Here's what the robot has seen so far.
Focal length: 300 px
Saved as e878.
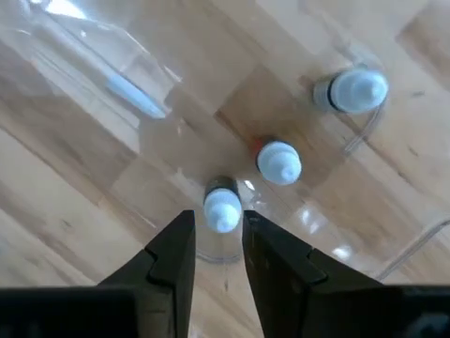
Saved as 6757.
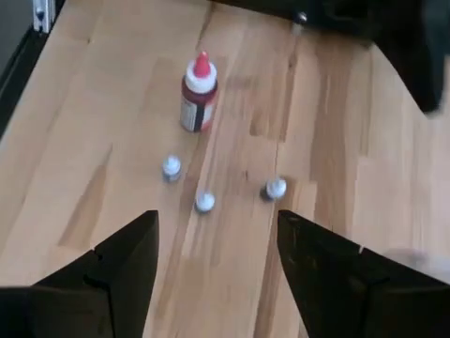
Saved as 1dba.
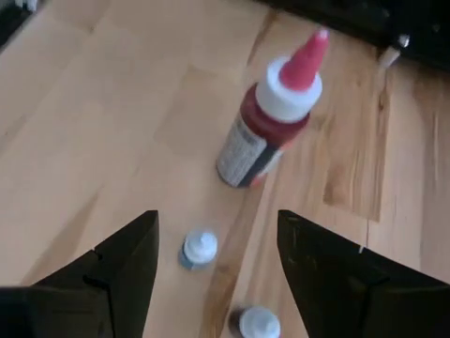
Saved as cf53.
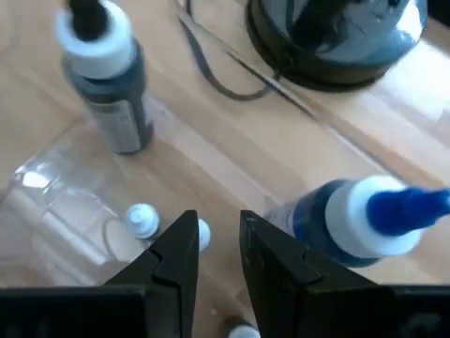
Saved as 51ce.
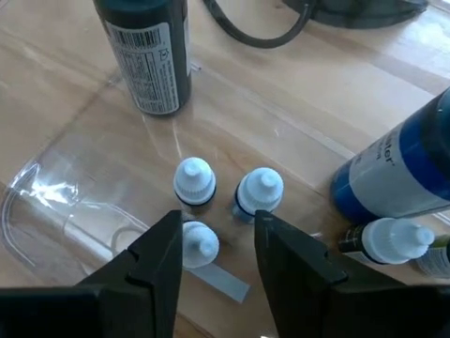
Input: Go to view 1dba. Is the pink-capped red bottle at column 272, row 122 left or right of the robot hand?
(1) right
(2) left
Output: (1) right
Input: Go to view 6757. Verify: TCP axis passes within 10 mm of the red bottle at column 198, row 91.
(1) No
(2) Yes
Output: (1) No
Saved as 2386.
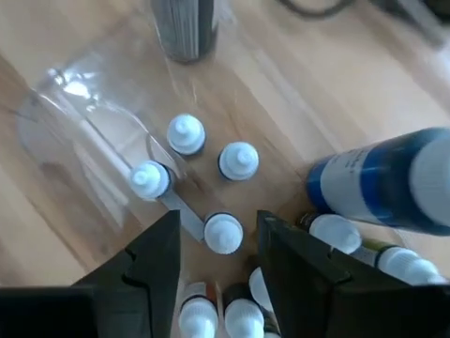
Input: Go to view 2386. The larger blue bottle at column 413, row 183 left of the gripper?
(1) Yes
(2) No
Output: (2) No
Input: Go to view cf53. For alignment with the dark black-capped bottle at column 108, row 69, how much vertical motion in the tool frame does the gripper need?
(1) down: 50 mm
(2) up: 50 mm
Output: (2) up: 50 mm
